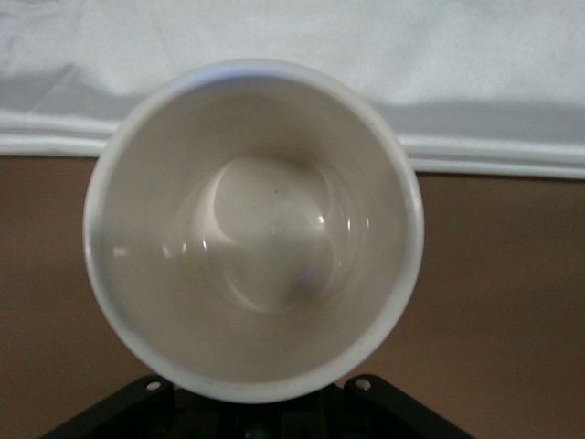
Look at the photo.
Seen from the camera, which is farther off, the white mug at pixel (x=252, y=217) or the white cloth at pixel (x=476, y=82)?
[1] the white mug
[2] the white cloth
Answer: 2
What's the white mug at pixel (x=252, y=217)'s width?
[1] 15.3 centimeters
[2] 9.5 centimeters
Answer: 2
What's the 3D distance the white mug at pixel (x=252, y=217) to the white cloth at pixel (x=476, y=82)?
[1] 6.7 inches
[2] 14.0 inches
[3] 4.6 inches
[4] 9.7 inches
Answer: 1
